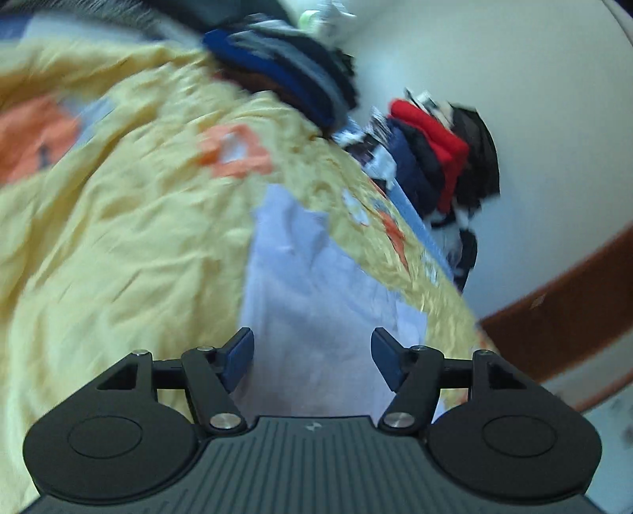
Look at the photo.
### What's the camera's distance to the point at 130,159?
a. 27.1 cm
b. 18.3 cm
b. 18.3 cm

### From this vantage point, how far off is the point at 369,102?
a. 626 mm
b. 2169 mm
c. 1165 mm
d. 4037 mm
b. 2169 mm

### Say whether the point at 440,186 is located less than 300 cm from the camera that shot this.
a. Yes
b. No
a. Yes

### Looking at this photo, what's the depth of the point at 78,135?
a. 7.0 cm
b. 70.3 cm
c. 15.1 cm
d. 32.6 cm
c. 15.1 cm

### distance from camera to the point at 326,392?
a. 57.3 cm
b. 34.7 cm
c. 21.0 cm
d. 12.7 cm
c. 21.0 cm

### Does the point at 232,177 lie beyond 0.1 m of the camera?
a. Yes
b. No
a. Yes

